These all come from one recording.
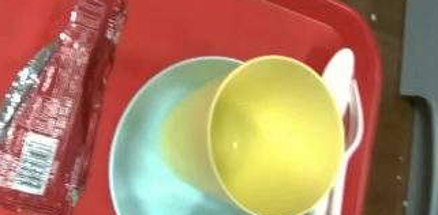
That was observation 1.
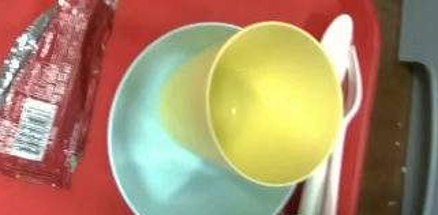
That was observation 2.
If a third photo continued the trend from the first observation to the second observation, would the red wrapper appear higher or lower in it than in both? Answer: higher
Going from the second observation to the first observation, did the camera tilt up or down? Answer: up
